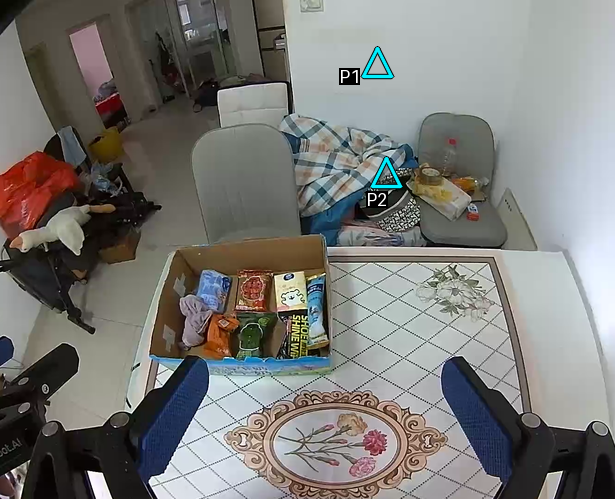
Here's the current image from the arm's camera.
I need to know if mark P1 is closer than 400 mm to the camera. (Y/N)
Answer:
N
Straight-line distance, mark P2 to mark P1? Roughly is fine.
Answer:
Just about 477 mm.
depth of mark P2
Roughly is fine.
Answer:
About 1079 mm.
